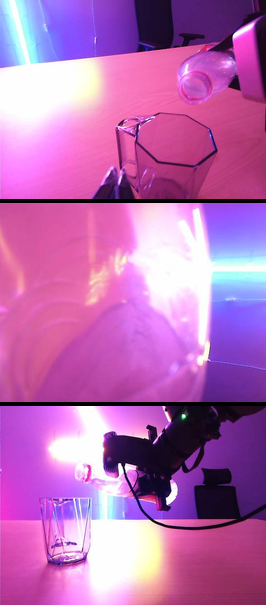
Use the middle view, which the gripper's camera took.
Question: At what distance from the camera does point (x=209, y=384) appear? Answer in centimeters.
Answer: 169.2 cm

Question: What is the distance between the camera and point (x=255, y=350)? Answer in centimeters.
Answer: 157.6 cm

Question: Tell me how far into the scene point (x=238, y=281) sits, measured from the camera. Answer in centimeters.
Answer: 164.4 cm

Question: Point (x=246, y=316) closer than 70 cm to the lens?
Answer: No

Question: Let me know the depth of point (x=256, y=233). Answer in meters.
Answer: 1.607 m

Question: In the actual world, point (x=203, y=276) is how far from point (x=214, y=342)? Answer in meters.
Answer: 0.449 m

